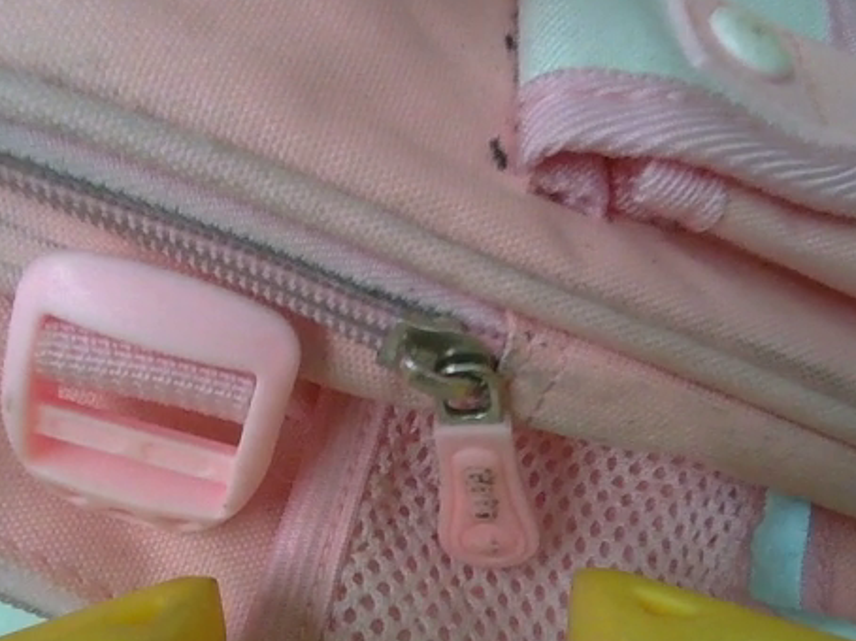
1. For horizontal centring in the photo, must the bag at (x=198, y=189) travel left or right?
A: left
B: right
B
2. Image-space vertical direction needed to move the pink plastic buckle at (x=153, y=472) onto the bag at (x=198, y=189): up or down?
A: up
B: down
A
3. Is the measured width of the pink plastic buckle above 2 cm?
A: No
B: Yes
B
